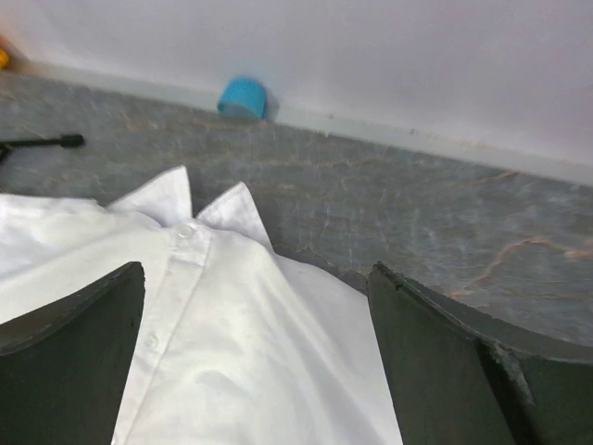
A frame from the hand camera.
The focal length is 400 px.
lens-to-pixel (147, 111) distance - 411 mm
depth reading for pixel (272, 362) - 287 mm
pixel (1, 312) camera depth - 317 mm
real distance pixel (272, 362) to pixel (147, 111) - 288 mm
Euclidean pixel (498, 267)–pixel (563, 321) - 57 mm
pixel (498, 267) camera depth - 333 mm
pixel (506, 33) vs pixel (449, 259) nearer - pixel (506, 33)
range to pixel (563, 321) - 316 mm
